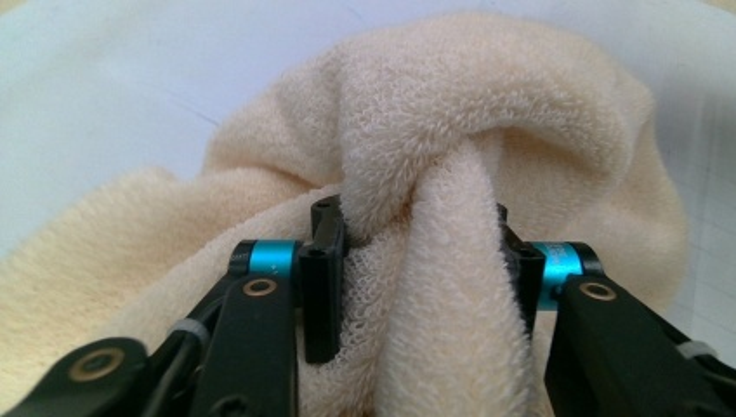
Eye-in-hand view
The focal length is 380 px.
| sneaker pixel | Not found |
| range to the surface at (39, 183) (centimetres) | 19 |
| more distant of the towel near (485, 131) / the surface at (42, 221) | surface at (42, 221) |
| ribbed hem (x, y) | Not in this picture |
